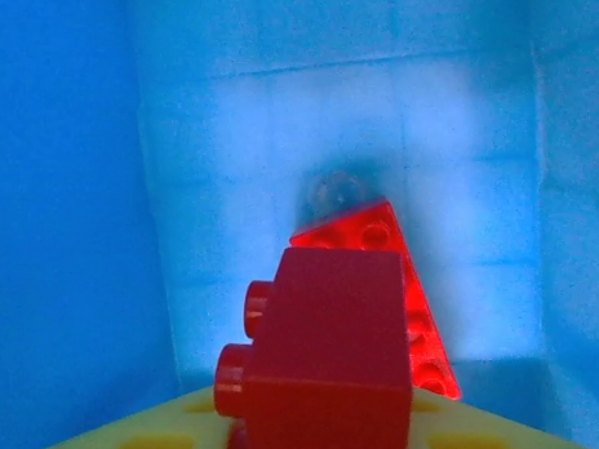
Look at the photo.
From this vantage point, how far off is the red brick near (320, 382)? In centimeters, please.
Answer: 5.9 cm
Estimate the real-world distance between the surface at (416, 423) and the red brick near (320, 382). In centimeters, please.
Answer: 2.2 cm
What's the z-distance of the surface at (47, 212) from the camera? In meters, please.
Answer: 0.125 m
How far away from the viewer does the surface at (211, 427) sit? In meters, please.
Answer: 0.072 m
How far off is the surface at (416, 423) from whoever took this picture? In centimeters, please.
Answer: 7.2 cm
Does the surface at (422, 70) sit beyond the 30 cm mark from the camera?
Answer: No
